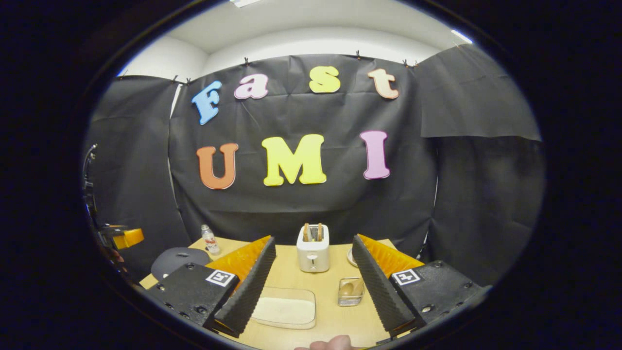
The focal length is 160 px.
> How far is the spot at pixel x=430, y=97 located from the spot at pixel x=332, y=108?
[A] 124.0 cm
[B] 73.4 cm
[B]
> Depth reading at the spot at pixel x=332, y=108?
[A] 87.6 cm
[B] 26.6 cm
[C] 159.1 cm
[D] 48.3 cm
[A]
> Say which is nearer to the lens: the spot at pixel x=341, y=236 or the spot at pixel x=345, y=253.
[A] the spot at pixel x=345, y=253
[B] the spot at pixel x=341, y=236
[A]
